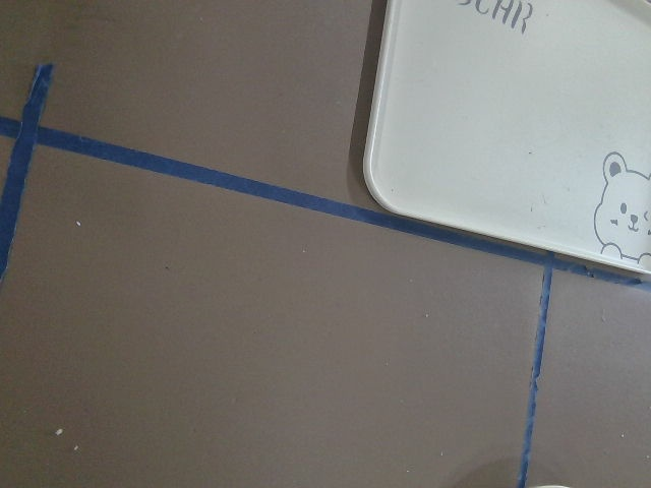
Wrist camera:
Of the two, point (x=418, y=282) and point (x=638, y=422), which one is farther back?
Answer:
Point (x=638, y=422).
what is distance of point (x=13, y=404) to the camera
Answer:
0.249 meters.
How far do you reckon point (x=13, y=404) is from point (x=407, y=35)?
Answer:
0.347 meters.
